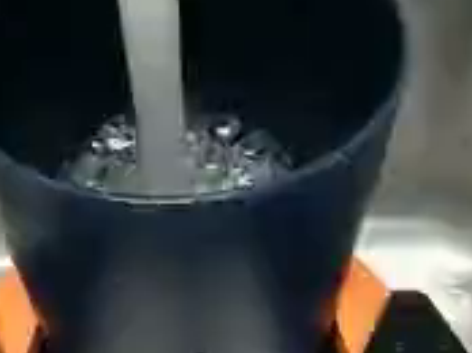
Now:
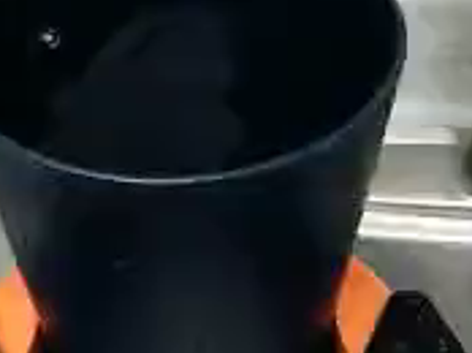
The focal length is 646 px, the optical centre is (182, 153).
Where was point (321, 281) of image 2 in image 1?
on the gripper
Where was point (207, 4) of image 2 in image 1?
moved
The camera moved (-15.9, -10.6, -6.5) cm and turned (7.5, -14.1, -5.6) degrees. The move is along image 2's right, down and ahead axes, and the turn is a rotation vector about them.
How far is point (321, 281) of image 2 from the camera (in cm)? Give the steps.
Match in image 1: it moves with the camera, so can't triangulate
Depth by eye: about 10.8 cm
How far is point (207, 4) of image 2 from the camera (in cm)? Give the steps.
Match in image 1: it moved, so can't triangulate
Depth by eye: about 13.3 cm
